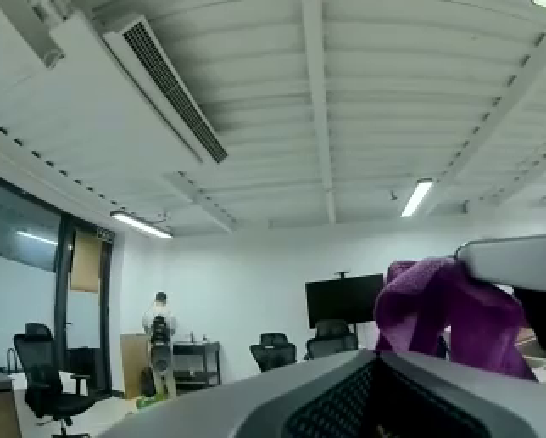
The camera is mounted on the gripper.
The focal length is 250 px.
**Question:** How far is it from the surface at (321,382) over to the surface at (321,420)?
**Answer:** 12 mm

**Question:** How far is it from the surface at (431,372) over to the surface at (492,387)?
**Answer:** 23 mm

**Question:** How far is it from the surface at (258,423) over to the surface at (499,262)?
**Answer:** 147 mm

**Question:** depth from camera for the surface at (355,423)
**Answer:** 83 mm

